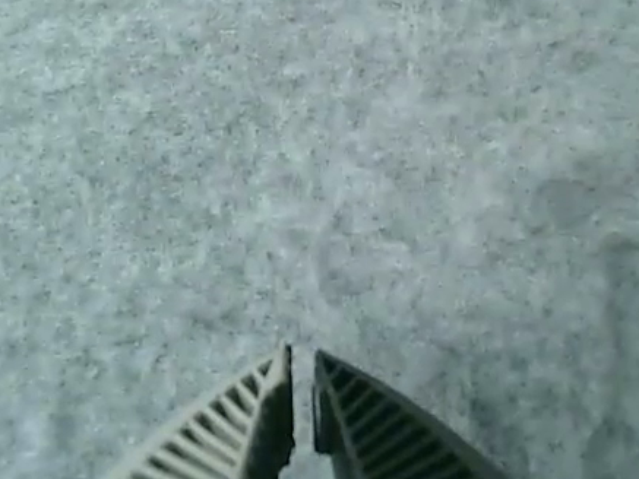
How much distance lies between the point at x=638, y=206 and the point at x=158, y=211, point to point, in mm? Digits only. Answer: 131
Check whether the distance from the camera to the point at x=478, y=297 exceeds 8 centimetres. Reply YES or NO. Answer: YES.
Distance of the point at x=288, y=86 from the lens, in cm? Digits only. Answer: 19.6
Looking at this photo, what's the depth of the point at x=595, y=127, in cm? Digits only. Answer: 17.7
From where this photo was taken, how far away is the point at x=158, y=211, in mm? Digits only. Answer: 192
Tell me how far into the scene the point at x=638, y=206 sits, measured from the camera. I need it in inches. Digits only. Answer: 6.6
